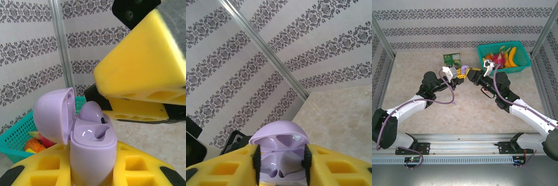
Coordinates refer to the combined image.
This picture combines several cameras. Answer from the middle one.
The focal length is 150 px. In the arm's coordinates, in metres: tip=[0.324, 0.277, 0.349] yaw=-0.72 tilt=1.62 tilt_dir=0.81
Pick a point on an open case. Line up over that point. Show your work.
Open case: pixel (280, 149)
Going straight down, the gripper lands at: (306, 174)
Offset right in the picture ≈ -0.010 m
Offset up in the picture ≈ 0.016 m
Picture right, in the arm's axes = (cos(yaw), sin(yaw)) = (cos(-0.72), sin(-0.72)) = (0.752, -0.659)
Picture up, in the arm's axes = (-sin(yaw), cos(yaw)) = (0.659, 0.752)
Move = offset right * picture right + offset up * picture up = -0.010 * (0.752, -0.659) + 0.016 * (0.659, 0.752) = (0.003, 0.019) m
New position = tip + move = (0.324, 0.277) + (0.003, 0.019) = (0.327, 0.296) m
Distance to move = sqrt(0.003^2 + 0.019^2) = 0.019 m
Lined up before the move (within 0.02 m)? 0.019 < 0.02, so yes
